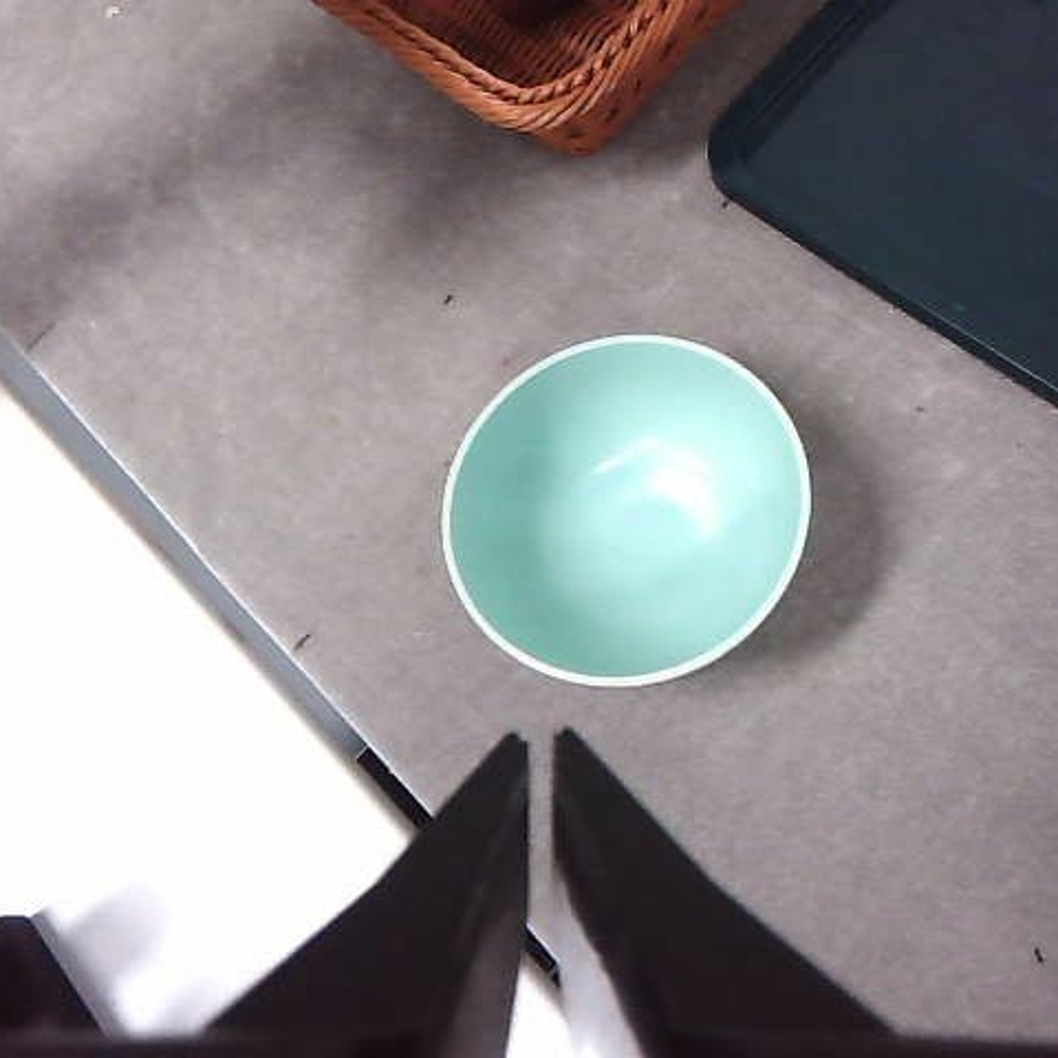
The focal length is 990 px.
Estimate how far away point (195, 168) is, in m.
0.50
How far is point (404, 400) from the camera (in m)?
0.42
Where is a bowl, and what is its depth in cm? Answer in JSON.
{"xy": [627, 508], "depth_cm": 37.7}
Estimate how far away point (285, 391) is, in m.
0.44
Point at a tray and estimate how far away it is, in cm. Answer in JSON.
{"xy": [1026, 179], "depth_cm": 37.1}
